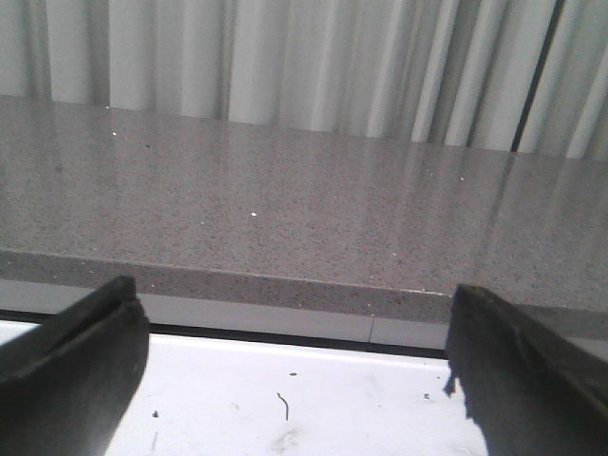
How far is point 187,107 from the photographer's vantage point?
1.086m

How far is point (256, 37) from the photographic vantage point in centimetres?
100.5

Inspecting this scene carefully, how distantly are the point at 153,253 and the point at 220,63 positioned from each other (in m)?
0.658

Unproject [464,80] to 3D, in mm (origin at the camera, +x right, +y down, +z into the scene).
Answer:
(358, -285, 1054)

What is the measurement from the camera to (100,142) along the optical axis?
86.1cm

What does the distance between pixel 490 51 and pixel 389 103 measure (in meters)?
0.240

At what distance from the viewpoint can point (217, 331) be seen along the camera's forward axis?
0.563 metres

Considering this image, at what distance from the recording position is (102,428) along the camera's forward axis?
0.088m

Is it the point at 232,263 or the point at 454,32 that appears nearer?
the point at 232,263

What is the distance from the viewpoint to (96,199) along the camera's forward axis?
25.67 inches

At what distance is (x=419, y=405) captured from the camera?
49.9cm

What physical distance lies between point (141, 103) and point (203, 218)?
1.919ft

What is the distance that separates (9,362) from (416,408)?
1.615 feet

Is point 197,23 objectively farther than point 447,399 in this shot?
Yes

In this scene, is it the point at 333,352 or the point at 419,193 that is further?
the point at 419,193

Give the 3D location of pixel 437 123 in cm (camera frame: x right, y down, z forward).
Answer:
(31.6, -19.8, 111.3)

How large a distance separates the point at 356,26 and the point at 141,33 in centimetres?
47.4

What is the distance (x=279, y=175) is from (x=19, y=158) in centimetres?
41.9

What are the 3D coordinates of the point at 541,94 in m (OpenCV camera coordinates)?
(0.532, -0.252, 1.053)

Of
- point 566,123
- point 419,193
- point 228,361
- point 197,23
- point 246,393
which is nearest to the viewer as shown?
point 246,393

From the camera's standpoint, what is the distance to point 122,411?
0.095 m

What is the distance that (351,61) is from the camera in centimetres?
105.9

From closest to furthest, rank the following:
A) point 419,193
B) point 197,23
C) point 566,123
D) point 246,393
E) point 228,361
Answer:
point 246,393, point 228,361, point 419,193, point 197,23, point 566,123
